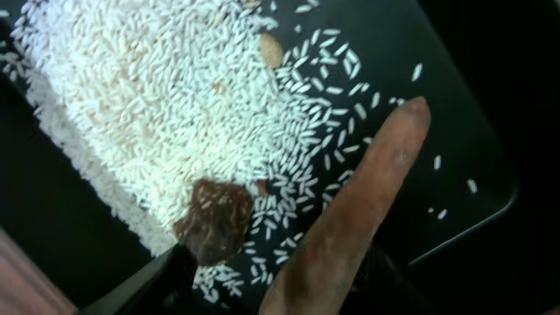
Operator: What's the left-right separation from the fingertips to the brown sausage-like stick?
Robot: 1.1 cm right
